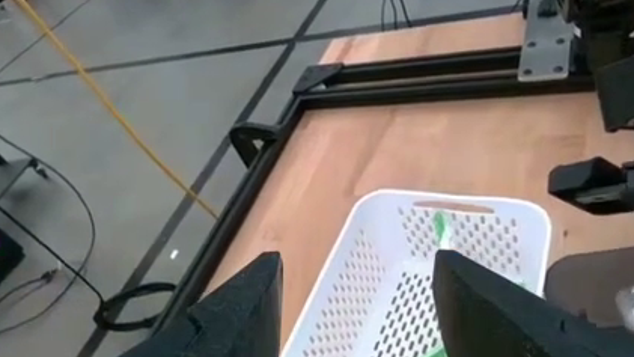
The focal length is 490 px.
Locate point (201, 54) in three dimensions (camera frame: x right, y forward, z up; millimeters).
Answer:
(-756, 3167, 803)

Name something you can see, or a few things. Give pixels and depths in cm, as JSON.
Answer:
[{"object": "white basket", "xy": [411, 314], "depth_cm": 39.7}]

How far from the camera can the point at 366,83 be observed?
65.6 centimetres

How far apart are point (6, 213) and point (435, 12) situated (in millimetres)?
2419

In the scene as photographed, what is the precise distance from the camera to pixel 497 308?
0.08 meters

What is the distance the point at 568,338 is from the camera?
6.7cm

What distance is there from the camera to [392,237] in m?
0.42

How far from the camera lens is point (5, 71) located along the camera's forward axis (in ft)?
14.95

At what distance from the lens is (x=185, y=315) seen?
0.07 metres

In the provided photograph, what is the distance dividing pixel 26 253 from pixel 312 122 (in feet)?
7.05

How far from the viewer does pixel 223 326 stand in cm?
7.0

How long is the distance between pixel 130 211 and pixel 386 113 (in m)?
1.86

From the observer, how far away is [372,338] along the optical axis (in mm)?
397

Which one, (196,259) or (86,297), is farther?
(86,297)

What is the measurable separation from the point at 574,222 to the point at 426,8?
232.6cm

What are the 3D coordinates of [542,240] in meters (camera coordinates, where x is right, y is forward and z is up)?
(0.152, 0.328, -0.042)

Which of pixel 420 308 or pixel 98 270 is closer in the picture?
pixel 420 308

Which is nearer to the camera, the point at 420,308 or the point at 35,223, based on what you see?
the point at 420,308
